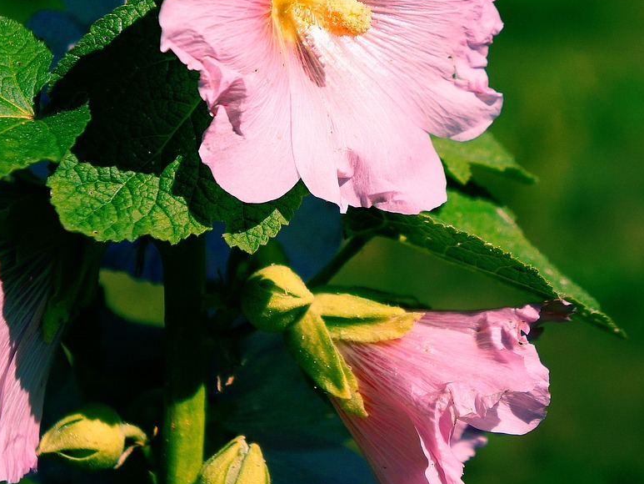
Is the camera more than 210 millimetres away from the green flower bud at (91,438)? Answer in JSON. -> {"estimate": true}
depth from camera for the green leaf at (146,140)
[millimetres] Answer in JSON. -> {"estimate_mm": 426}
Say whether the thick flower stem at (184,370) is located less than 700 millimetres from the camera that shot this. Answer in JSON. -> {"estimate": true}
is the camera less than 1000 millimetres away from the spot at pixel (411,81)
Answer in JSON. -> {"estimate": true}
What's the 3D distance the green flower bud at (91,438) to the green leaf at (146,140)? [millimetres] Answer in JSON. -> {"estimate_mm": 85}
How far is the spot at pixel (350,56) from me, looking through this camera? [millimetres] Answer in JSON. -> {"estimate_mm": 451}
